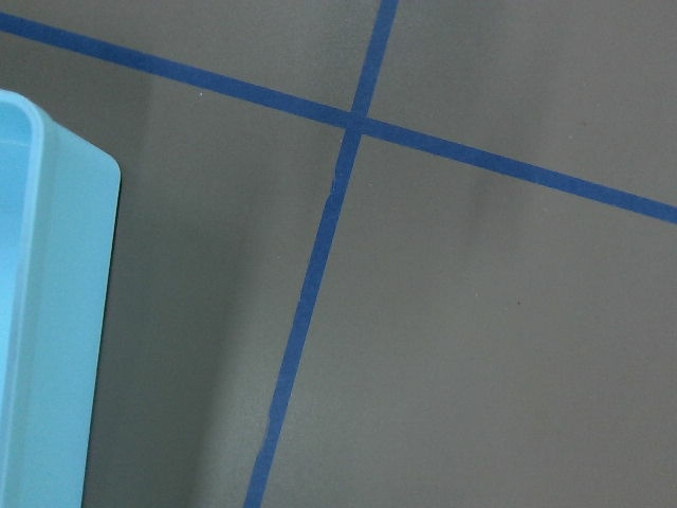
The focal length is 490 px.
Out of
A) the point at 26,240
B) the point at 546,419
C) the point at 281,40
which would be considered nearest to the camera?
the point at 26,240

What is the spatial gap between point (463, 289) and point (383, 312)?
5.2 cm

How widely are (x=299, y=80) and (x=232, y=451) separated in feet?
0.748

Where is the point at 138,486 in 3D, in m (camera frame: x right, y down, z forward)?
(-0.122, 0.143, 0.297)

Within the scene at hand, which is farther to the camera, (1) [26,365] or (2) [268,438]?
(2) [268,438]

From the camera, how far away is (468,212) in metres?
0.301

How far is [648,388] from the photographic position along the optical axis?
1.038 ft

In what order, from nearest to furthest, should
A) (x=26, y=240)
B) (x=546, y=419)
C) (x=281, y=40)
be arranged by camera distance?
(x=26, y=240) → (x=281, y=40) → (x=546, y=419)

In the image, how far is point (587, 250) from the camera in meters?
0.307

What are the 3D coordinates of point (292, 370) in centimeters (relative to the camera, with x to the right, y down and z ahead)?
(-2.8, 7.3, 29.9)

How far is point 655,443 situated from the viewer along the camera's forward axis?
0.319 meters

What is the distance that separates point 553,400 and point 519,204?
0.418ft

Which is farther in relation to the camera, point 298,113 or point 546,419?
point 546,419

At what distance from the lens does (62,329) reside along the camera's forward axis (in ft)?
0.752

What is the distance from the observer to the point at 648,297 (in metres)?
0.312

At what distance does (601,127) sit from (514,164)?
0.196 feet

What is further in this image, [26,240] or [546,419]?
[546,419]

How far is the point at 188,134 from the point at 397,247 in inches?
5.54

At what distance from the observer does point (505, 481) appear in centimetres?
31.4

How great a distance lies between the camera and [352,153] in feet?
0.963

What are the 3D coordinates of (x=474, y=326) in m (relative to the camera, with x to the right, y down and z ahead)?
(0.085, 0.047, 0.306)

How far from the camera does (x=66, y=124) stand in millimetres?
281

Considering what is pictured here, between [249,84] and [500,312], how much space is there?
207 mm
